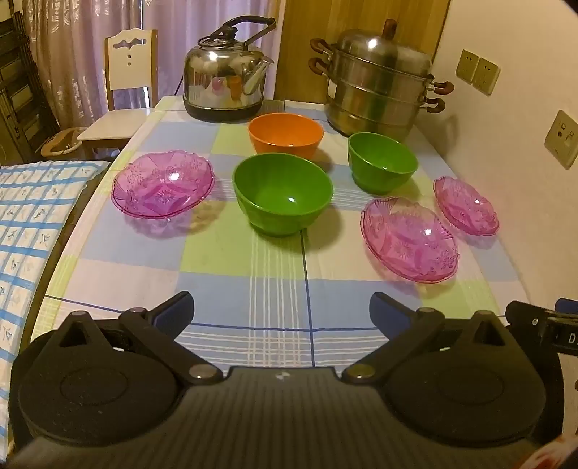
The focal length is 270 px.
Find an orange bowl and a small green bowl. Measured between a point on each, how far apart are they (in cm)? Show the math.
Orange bowl: pixel (277, 132), depth: about 55.7 cm
Small green bowl: pixel (384, 157), depth: about 54.3 cm
Offset across the image: about 23.7 cm
Depth offset = 55.7 - 54.3 = 1.4 cm
Distance = sqrt(offset across the image^2 + depth offset^2) = sqrt(23.7^2 + 1.4^2) = 23.7 cm
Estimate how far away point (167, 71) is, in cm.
136.4
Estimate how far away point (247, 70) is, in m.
0.563
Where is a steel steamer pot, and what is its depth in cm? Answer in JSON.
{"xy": [380, 83], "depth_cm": 52.3}
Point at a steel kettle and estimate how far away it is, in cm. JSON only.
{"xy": [225, 70], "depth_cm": 55.2}
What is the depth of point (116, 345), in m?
0.079
